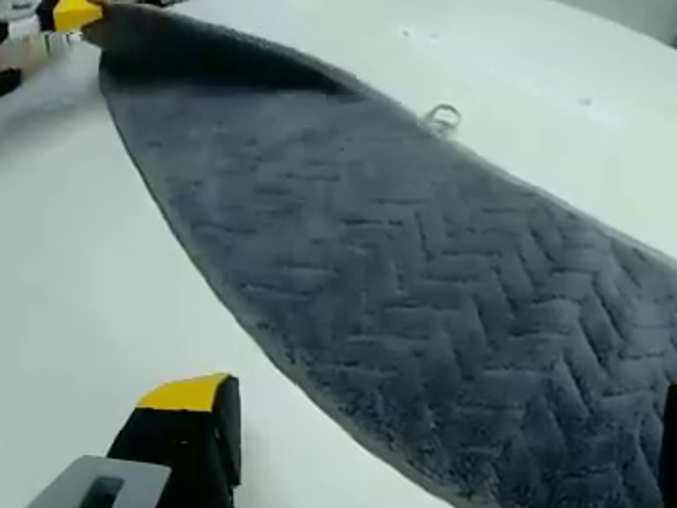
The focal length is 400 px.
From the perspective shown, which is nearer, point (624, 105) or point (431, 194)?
point (431, 194)

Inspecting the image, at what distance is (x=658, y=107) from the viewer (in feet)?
1.050

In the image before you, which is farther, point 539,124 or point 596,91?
point 596,91

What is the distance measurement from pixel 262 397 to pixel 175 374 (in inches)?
1.55

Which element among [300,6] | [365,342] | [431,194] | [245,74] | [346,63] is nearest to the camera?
[365,342]

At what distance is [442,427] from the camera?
0.131 meters

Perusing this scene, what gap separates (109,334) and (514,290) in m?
0.190

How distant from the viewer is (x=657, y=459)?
10.4 centimetres

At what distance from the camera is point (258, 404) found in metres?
0.144

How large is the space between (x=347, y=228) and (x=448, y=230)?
0.051 meters

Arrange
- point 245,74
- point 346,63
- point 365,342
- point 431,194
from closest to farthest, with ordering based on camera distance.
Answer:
point 365,342, point 431,194, point 245,74, point 346,63

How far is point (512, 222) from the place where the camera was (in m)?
0.199

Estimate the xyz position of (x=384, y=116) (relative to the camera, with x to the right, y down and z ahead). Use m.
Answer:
(0.031, -0.099, 0.277)

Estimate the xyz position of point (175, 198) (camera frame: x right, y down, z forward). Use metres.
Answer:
(-0.097, -0.029, 0.222)

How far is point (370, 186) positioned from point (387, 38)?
28.5 cm

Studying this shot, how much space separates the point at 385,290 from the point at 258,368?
64 mm

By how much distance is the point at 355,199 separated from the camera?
215 millimetres

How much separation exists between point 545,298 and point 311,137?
177 millimetres

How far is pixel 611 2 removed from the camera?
165.3cm

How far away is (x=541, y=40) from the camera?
0.447 meters

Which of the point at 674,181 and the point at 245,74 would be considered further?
the point at 245,74

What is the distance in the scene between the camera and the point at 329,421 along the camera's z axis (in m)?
0.139

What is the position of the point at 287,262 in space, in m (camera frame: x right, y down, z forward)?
(-0.024, 0.004, 0.188)
